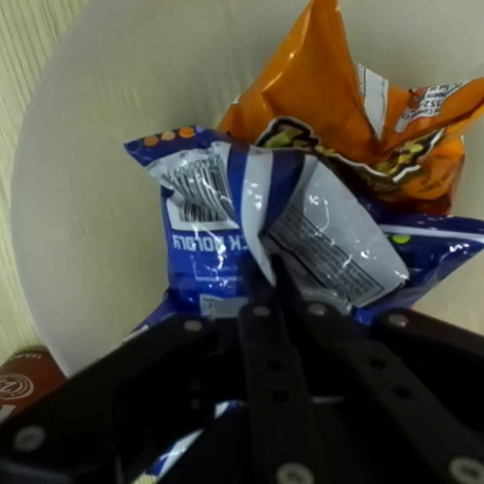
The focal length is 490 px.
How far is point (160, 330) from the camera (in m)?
0.118
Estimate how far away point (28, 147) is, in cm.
16.2
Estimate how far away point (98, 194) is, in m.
0.199
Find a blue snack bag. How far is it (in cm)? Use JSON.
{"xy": [202, 249], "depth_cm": 15.5}
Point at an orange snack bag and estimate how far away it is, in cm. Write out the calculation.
Location: (310, 88)
Edge pixels: (273, 57), (463, 141)
Size in the image = sqrt((463 - 273)^2 + (141 - 57)^2) = 208 px
True size: about 7.1 cm
Distance from the camera = focal length * true size / size in the image = 490 * 7.1 / 208 = 16.7 cm
